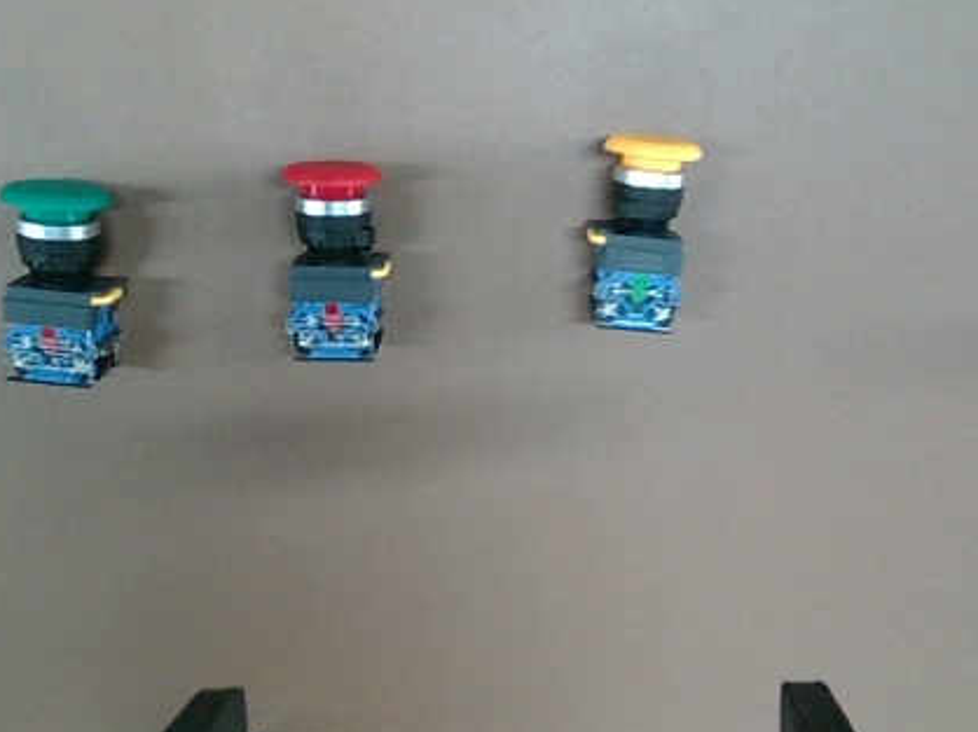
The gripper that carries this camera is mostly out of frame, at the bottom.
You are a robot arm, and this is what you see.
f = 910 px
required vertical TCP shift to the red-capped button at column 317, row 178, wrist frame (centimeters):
up by 11
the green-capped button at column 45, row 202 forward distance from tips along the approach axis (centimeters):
18
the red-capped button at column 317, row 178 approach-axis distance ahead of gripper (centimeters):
19
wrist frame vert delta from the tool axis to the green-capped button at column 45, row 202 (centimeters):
up by 10
